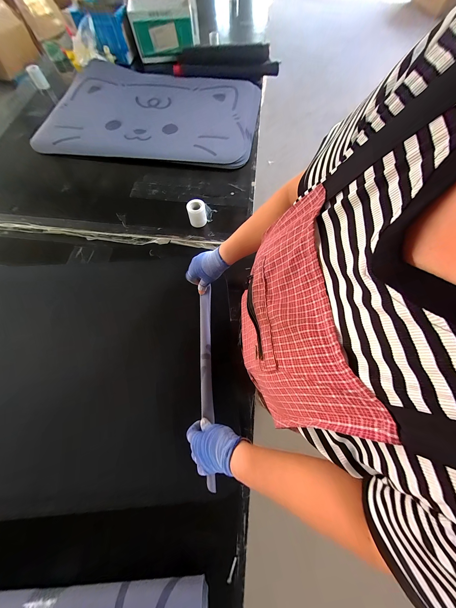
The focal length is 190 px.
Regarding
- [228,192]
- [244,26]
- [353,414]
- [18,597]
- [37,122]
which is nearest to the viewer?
[353,414]

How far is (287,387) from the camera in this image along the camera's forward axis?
0.710 feet

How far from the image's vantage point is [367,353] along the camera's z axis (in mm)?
161

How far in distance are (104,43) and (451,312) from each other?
1980mm

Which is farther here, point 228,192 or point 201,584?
point 228,192

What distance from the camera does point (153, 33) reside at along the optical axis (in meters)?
1.069

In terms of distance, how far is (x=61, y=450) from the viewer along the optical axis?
415 millimetres

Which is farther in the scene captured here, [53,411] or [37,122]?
[37,122]

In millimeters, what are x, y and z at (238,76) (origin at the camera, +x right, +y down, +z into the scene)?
(56, -1173, 997)

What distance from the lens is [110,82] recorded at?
1052mm

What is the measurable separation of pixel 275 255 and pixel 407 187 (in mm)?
134

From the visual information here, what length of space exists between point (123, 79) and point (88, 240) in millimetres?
1116

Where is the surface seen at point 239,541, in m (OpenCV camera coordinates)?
(0.025, 0.501, 0.408)

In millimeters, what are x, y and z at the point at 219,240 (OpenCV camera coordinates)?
(-30, -217, 656)

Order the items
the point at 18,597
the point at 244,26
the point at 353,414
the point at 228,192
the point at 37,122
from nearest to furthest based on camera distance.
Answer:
the point at 353,414
the point at 18,597
the point at 228,192
the point at 37,122
the point at 244,26

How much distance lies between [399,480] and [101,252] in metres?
0.803

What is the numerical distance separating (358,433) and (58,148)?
1.348 metres

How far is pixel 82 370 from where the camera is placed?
0.488 metres

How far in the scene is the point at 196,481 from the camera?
0.422m

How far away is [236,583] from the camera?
38.5 cm

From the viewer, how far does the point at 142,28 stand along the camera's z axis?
3.379ft

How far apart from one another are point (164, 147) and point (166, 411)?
1.000 m

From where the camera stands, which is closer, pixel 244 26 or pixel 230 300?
pixel 230 300
